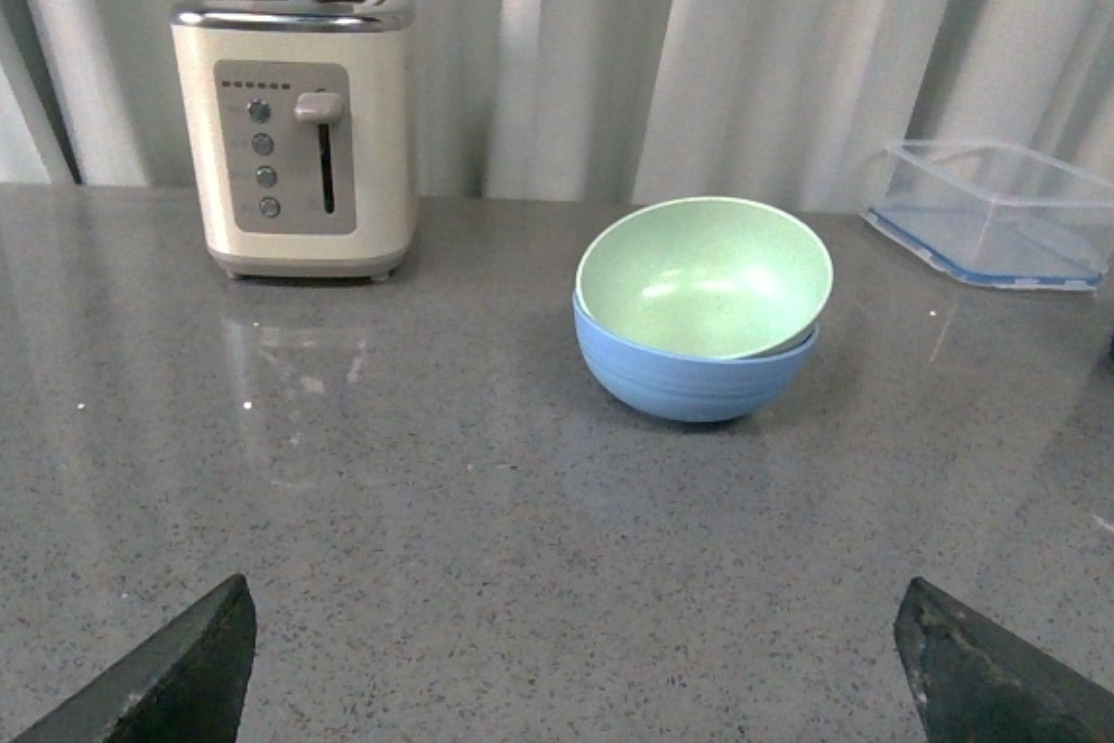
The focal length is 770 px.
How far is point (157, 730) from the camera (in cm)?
7.6
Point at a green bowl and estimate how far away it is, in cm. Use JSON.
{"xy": [701, 275], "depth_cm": 45.9}
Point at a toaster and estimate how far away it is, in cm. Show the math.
Pixel: (293, 74)
Opposite edges: (190, 135), (410, 130)
Size in pixels = √((410 − 190)² + (135 − 130)²) = 220 px
Physical size ≈ 14.4 cm
Depth = focal length × physical size ÷ size in pixels = 770 × 14.4 ÷ 220 = 50.4 cm
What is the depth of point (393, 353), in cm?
49.2
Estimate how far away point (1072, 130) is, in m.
0.78
